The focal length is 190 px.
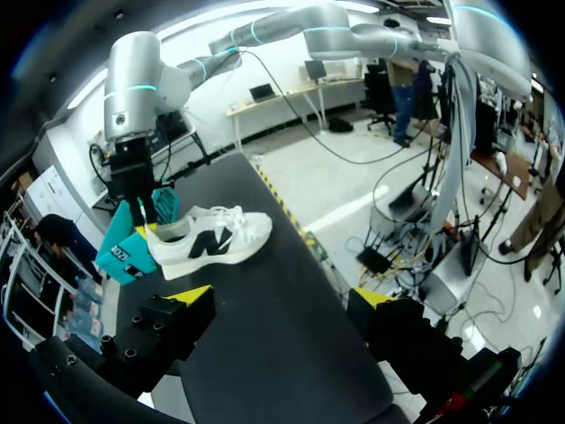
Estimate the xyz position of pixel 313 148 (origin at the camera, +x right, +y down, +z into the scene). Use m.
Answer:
(0.441, -0.910, 2.578)

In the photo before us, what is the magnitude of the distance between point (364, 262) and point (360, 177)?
3.696 feet

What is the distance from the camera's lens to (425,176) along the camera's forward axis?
968 millimetres

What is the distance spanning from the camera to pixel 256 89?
8.168ft

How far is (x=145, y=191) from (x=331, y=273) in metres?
1.107

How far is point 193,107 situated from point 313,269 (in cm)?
313.3

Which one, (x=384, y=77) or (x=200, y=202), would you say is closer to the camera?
(x=200, y=202)

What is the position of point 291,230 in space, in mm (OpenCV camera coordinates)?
(23, 50, 503)

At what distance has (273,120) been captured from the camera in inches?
127.45

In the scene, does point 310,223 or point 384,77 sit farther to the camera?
point 384,77

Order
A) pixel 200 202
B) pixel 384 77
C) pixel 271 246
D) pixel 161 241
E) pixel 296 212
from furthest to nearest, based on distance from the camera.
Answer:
pixel 384 77 > pixel 296 212 > pixel 200 202 > pixel 271 246 > pixel 161 241

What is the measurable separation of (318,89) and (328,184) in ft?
6.232

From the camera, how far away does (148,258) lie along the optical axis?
48.8cm

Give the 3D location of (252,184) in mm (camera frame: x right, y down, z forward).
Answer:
(-117, -105, 728)

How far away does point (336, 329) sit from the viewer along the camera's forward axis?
0.962ft

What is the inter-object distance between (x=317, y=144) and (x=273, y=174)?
875 mm

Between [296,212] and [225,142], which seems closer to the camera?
[296,212]

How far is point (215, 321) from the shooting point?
14.12 inches

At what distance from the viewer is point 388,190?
5.352ft

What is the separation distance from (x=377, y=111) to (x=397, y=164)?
1.116 m

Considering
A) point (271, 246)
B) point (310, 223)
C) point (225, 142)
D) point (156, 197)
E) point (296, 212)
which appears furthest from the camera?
point (225, 142)

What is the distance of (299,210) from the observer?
173.8 cm

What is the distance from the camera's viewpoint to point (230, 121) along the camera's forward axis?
9.402 ft
